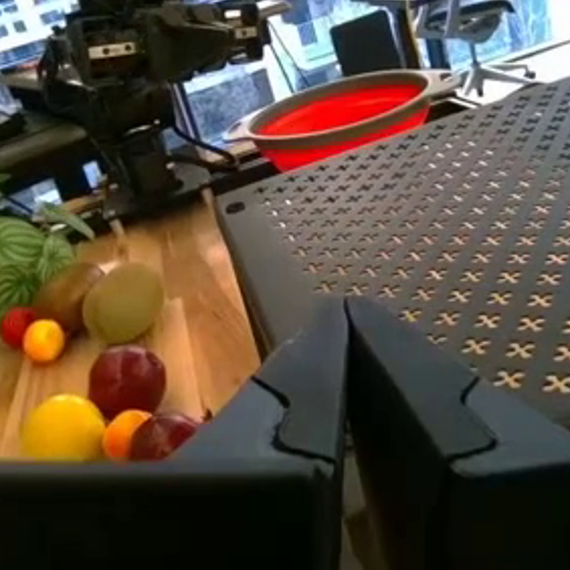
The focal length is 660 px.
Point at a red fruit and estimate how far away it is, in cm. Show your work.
Pixel: (126, 376)
Edge pixels: (89, 382), (164, 382)
Size in pixels = 164 - 89 = 75 px
Real size ≈ 4.7 cm
Distance = focal length · real size / size in pixels = 660 · 4.7 / 75 = 41.4 cm
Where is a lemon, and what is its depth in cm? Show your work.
Pixel: (63, 429)
Edge pixels: (25, 427), (104, 427)
Size in pixels = 104 - 25 = 79 px
Real size ≈ 4.5 cm
Distance = focal length · real size / size in pixels = 660 · 4.5 / 79 = 37.6 cm
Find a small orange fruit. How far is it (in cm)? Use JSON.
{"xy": [45, 338], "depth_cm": 52.0}
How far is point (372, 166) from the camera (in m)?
0.311
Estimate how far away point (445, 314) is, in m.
0.187
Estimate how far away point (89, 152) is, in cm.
118.5
